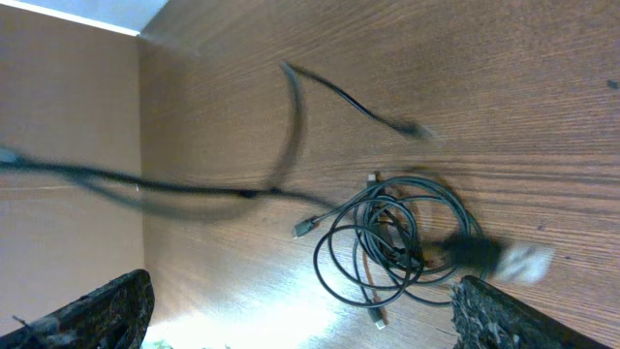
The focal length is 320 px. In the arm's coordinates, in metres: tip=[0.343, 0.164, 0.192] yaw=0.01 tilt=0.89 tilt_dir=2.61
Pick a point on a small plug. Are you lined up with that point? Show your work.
Small plug: at (304, 227)
Where the gripper would land if lowered straight down: (503, 219)
Offset right in the picture ≈ -0.213 m
Offset up in the picture ≈ -0.034 m
Picture right, in the arm's axes = (cos(yaw), sin(yaw)) = (cos(0.01), sin(0.01)) = (1.000, 0.010)
Picture up, in the arm's axes = (-sin(yaw), cos(yaw)) = (-0.010, 1.000)
Move = offset right * picture right + offset up * picture up = -0.213 * (1.000, 0.010) + (-0.034) * (-0.010, 1.000) = (-0.213, -0.036) m
Target = tip + move = (0.343, 0.164) + (-0.213, -0.036) = (0.130, 0.128) m
Length of the move = sqrt((-0.213)^2 + (-0.036)^2) = 0.216 m
Lined up (within 0.02 m)? 0.216 >= 0.02, so no
